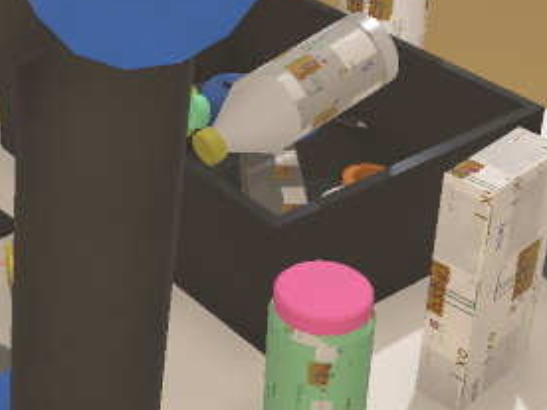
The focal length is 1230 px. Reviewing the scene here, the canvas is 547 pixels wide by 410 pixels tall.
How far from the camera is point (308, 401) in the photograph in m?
0.81

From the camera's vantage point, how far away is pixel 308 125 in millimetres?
1032

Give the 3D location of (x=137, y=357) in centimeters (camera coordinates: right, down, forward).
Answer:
(-6.8, 7.6, 61.3)

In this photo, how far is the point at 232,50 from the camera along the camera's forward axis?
1.33 metres

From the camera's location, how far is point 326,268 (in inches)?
32.33

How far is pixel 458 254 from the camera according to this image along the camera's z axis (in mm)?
839

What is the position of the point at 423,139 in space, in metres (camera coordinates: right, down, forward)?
(0.139, -0.061, 1.157)

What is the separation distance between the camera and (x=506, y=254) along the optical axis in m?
0.85

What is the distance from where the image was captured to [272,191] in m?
1.06

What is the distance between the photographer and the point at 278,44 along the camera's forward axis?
4.173ft
